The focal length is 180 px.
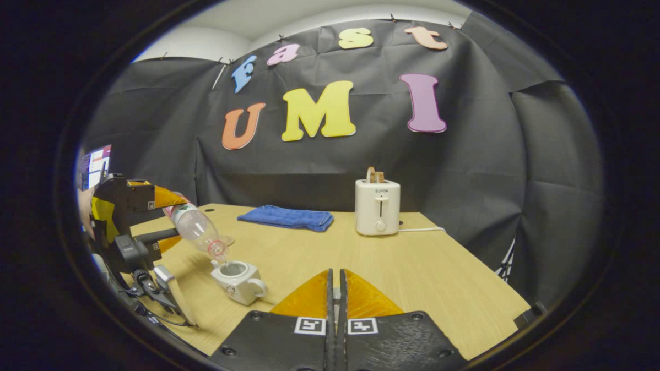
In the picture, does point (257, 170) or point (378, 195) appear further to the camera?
point (257, 170)

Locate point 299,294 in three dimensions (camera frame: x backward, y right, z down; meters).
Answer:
(-0.091, -0.021, 0.079)

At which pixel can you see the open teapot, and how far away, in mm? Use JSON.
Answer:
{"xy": [237, 277], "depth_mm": 178}

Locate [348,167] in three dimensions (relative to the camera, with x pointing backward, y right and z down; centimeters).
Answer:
(-70.7, 7.4, -8.5)

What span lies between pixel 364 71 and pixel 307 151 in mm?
518

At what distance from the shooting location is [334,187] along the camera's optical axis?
740mm

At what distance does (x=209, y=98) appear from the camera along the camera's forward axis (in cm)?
99.2

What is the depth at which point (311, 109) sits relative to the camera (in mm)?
756

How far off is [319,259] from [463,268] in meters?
0.31

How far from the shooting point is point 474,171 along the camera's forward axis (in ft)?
1.67

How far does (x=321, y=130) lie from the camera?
0.74 metres

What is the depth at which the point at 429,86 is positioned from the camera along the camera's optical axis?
19.94 inches

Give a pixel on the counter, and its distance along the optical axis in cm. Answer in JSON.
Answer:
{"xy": [426, 277], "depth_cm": 24.0}

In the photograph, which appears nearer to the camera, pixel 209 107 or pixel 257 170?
pixel 257 170

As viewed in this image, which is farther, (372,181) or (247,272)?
(372,181)

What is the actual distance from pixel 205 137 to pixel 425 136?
128.5 centimetres

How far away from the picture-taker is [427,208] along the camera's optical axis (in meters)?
0.63

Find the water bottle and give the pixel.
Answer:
(197, 228)

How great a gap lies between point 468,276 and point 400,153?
533 millimetres

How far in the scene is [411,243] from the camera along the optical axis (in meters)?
0.40
